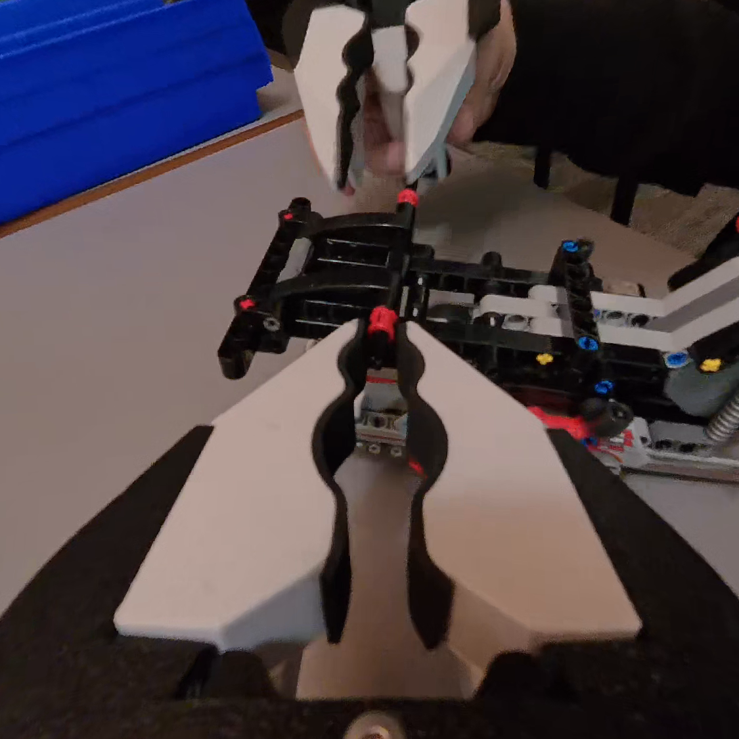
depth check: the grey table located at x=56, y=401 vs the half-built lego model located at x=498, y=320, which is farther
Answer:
Probably the grey table.
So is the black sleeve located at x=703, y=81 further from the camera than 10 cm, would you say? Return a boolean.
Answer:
true
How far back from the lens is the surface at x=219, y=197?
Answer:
0.404 m or so.
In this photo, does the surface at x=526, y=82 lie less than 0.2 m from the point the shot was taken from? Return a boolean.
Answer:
false
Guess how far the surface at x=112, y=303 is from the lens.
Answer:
Estimated at 0.329 m.
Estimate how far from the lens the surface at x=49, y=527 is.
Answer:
0.224 m, roughly.
